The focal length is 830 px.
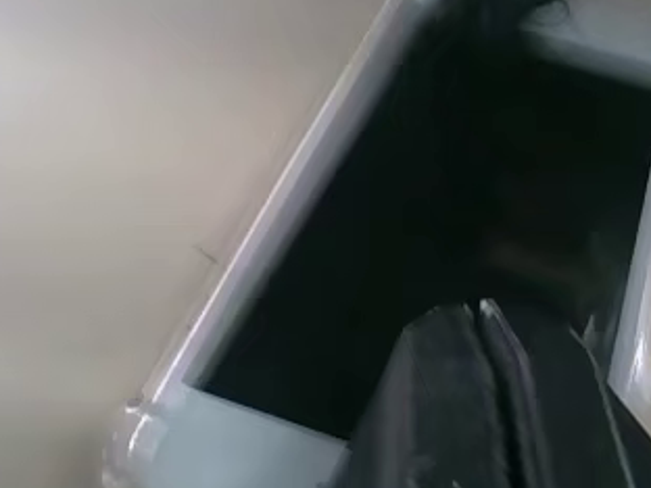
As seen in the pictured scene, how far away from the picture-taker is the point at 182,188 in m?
0.13

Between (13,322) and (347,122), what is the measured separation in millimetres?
60

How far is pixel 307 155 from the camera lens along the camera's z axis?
13.5 cm

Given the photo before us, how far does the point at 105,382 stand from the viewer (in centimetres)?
10.9

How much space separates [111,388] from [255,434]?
2.0 centimetres

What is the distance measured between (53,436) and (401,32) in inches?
3.64

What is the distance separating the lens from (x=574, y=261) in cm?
12.1

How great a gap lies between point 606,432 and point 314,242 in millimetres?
66

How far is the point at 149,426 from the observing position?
0.10 m

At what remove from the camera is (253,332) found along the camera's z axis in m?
0.11

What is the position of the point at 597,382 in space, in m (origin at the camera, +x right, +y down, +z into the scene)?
(0.024, 0.012, 0.069)

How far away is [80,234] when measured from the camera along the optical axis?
12.5cm

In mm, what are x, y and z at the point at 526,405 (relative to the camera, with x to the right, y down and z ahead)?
(17, 14, 67)

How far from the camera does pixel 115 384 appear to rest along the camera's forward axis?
10.8 centimetres
